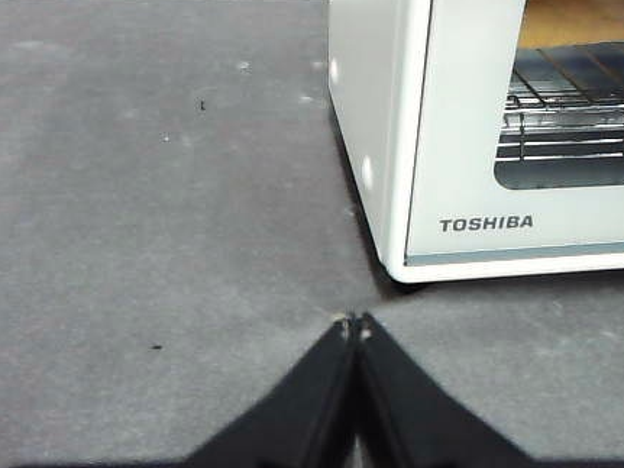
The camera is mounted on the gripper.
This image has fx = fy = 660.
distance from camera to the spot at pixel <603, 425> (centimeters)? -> 25.2cm
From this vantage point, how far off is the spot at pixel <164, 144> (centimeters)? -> 43.2cm
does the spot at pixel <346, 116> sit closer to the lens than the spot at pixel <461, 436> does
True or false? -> false
